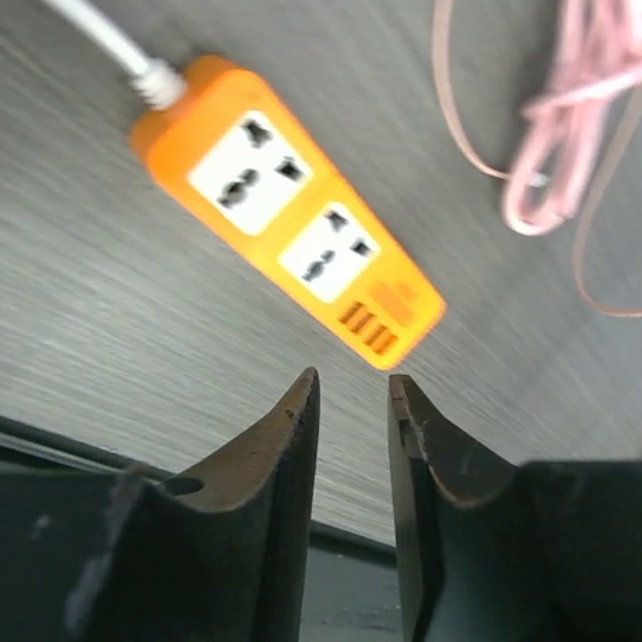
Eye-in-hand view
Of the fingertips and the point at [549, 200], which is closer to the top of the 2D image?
The point at [549, 200] is nearer the top of the 2D image than the fingertips.

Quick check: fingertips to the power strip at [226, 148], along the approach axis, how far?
Approx. 0.076 m.

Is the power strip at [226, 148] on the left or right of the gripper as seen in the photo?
I'm going with left.

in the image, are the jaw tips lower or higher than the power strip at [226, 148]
The jaw tips are lower in the image.

